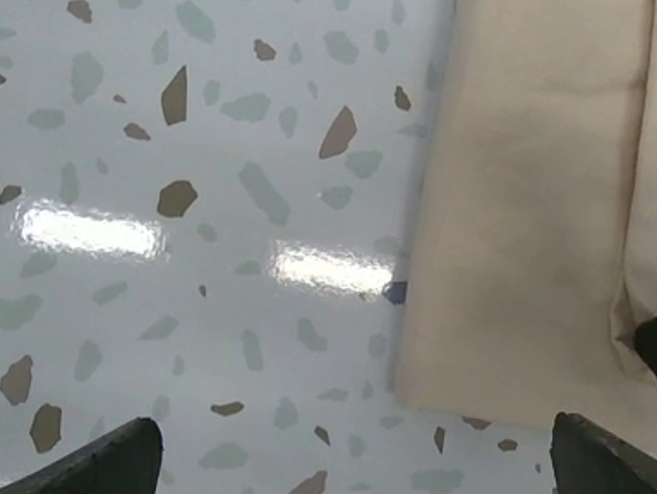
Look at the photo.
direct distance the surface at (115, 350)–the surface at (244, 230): 8 cm
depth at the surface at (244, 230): 31 cm
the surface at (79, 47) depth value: 31 cm
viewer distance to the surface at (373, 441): 31 cm
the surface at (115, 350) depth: 29 cm
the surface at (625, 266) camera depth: 32 cm
